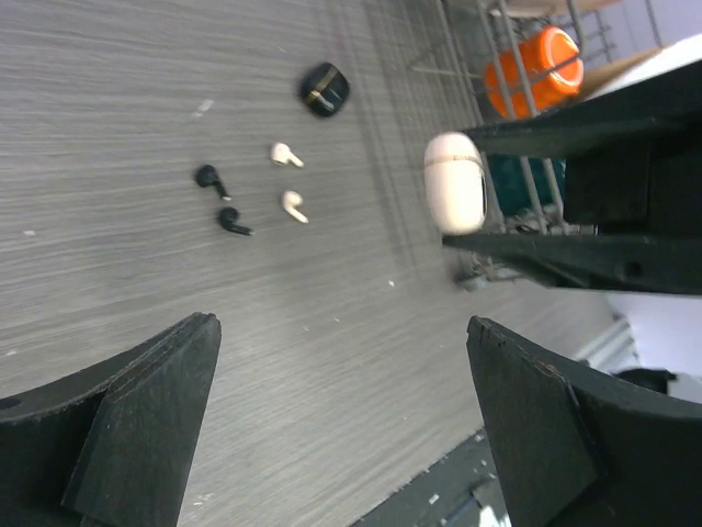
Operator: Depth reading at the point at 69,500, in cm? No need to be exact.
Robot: 7
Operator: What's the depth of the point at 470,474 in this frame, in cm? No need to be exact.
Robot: 47
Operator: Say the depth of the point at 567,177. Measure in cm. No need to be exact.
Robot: 24
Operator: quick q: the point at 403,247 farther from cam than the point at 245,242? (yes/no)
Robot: yes
